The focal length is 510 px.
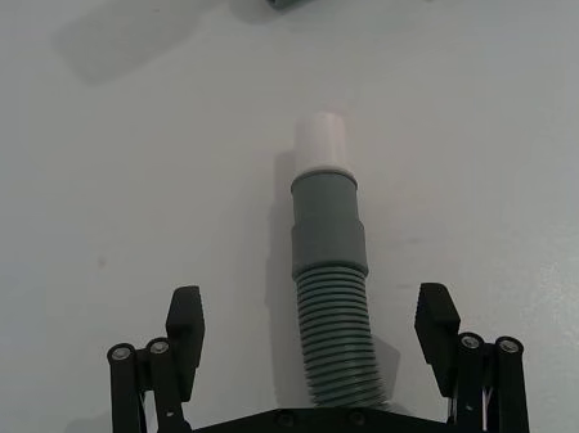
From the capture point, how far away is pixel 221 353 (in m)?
0.166

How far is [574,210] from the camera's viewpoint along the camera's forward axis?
20.3cm

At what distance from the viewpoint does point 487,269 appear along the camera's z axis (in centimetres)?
18.5

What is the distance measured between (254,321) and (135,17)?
0.508 feet

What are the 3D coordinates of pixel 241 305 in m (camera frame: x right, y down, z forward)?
(-0.017, 0.031, 0.174)

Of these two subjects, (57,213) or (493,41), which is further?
(493,41)

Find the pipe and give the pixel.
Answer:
(330, 231)

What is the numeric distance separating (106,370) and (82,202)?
2.48 inches

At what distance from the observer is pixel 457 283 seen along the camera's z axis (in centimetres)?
18.1

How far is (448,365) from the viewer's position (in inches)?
5.47

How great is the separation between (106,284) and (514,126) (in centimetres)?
18.0

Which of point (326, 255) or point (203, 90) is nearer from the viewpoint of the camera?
point (326, 255)

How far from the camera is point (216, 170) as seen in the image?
19.9cm

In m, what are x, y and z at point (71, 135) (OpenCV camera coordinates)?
(-0.086, -0.032, 0.201)

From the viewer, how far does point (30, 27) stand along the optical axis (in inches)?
8.97

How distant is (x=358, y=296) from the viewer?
6.10 inches

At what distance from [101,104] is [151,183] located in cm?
4.5

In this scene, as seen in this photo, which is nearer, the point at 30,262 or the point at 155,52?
the point at 30,262
